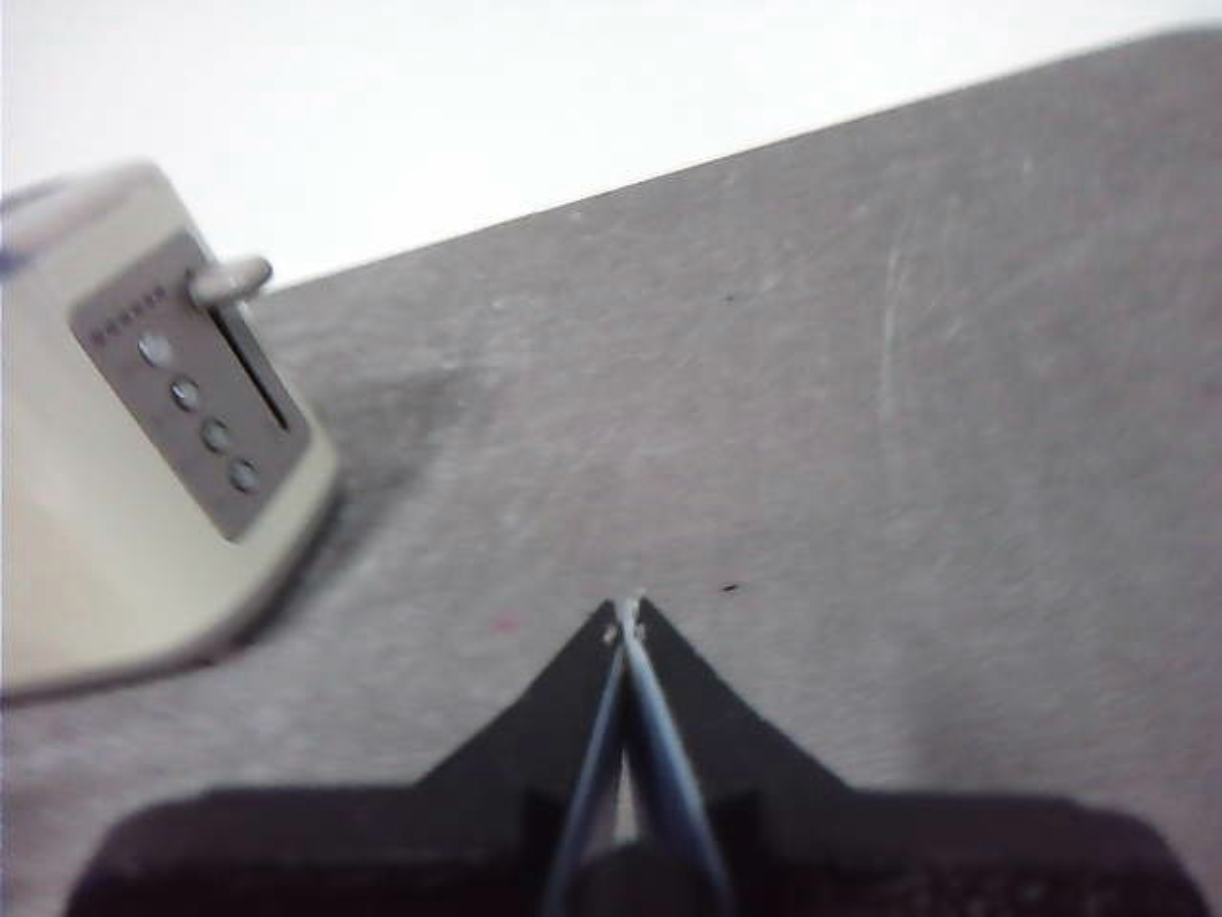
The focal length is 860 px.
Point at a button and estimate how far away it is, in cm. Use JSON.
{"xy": [243, 476], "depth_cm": 36.5}
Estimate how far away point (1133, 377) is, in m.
0.330
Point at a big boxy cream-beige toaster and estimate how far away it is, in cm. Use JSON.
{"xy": [172, 467], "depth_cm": 33.3}
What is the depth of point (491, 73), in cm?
71.8
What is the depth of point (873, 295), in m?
0.449
